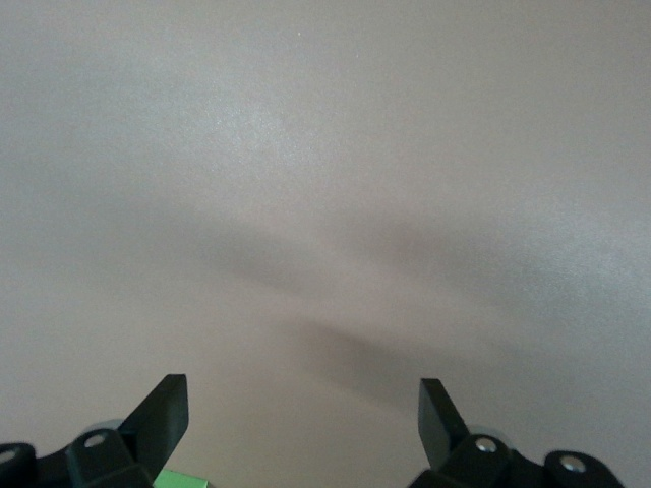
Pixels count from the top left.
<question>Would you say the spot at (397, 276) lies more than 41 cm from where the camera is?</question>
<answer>No.</answer>
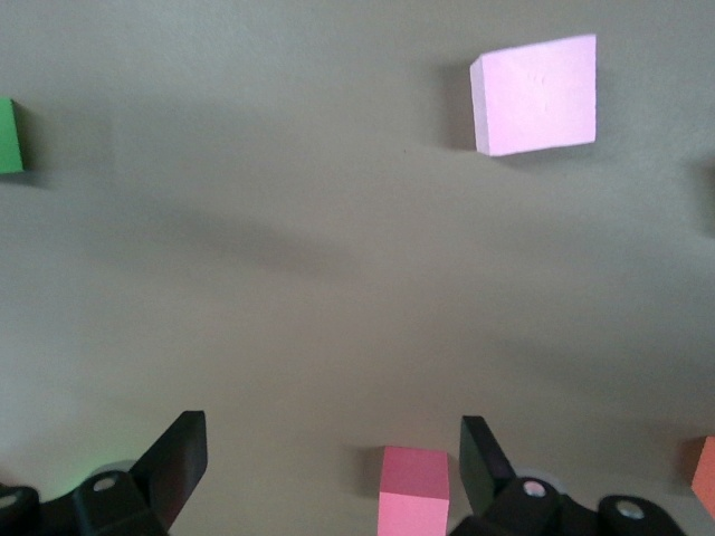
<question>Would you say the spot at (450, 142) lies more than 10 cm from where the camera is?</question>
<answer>Yes.</answer>
